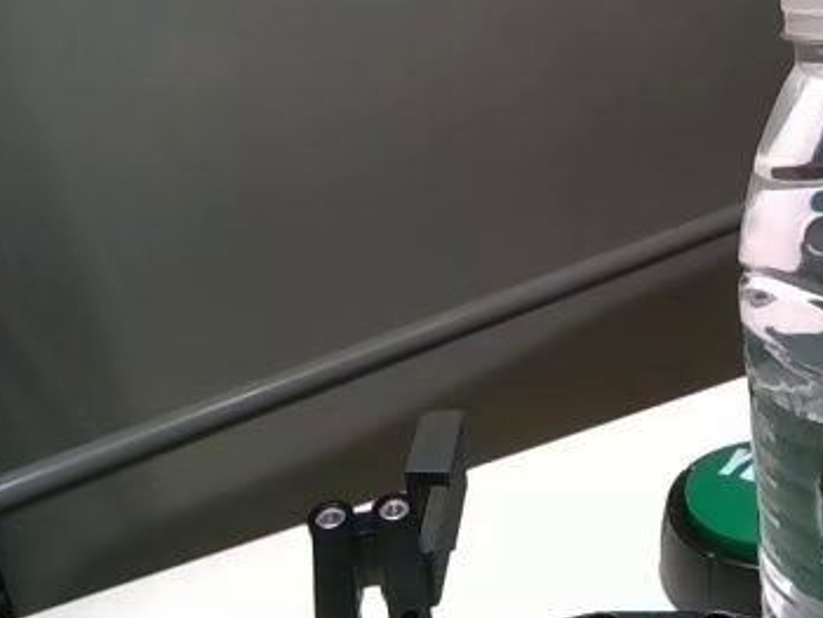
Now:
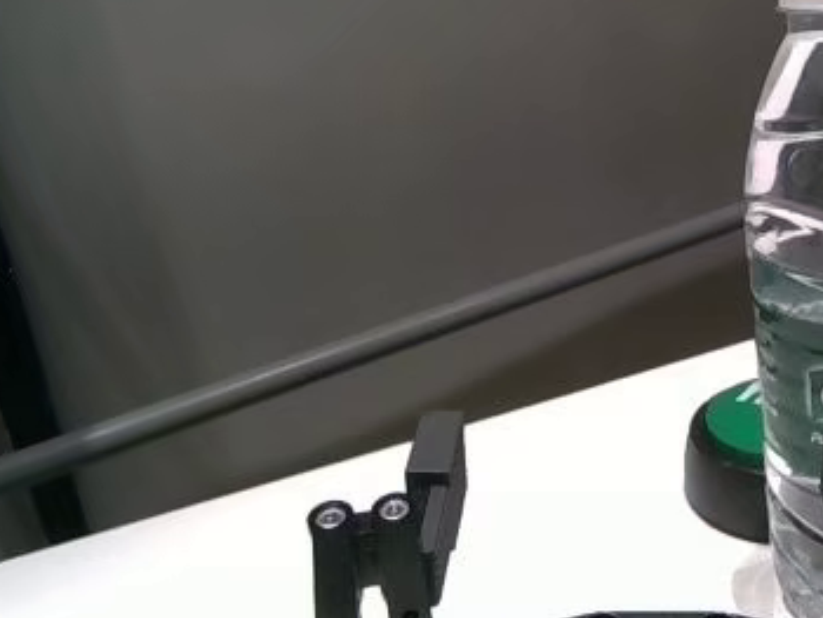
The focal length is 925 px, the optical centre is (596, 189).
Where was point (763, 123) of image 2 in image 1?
[768, 169]
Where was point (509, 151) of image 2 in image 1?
[464, 162]
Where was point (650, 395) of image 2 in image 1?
[621, 450]
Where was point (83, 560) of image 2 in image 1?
out of view
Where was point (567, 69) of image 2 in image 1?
[526, 74]
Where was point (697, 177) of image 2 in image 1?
[663, 186]
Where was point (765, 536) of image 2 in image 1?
out of view
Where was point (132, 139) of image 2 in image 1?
[49, 156]
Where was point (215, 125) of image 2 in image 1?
[142, 139]
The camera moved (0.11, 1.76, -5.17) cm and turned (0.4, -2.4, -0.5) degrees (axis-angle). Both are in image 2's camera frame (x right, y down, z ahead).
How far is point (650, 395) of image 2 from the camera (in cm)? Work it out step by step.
Match in image 1: (621, 450)
Lens distortion: small
Without the rotation = (621, 450) rotated by (-0.4, 2.4, 0.5) degrees = (658, 458)
Shift in y = 458 − 395 = 63 px
Pixels from centre = 458 − 189 = 269 px
Depth = (focal length × move down − pixels from centre × move ahead) / shift = (925 × 1.76 − 269 × (-5.17)) / 63 = (1628 − (-1390.73)) / 63 = 3018.73 / 63 = 47.9 cm
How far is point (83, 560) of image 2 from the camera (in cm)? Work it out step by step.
Match in image 1: out of view, so can't triangulate
Depth by eye ≈ 39.8 cm
